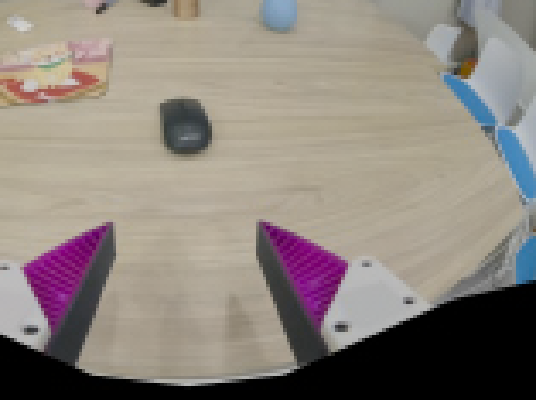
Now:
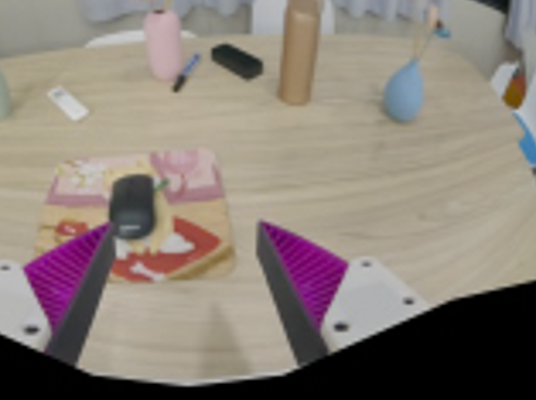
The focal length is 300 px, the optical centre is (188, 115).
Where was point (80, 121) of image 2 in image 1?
[26, 32]
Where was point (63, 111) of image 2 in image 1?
[15, 27]
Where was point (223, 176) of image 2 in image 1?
[114, 50]
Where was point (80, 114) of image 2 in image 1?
[26, 27]
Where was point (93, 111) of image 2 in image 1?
[37, 26]
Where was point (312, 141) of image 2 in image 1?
[189, 36]
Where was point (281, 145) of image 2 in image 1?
[164, 37]
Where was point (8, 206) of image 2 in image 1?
out of view
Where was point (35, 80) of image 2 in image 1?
out of view
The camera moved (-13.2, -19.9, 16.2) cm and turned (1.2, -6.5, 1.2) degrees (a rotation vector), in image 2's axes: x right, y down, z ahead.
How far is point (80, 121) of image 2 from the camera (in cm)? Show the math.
Same point in image 1: (26, 32)
Lens distortion: too large to triangulate
Depth by eye: about 54.4 cm
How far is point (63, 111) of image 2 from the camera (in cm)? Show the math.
Same point in image 1: (15, 27)
Lens distortion: too large to triangulate
Depth by eye: about 57.1 cm
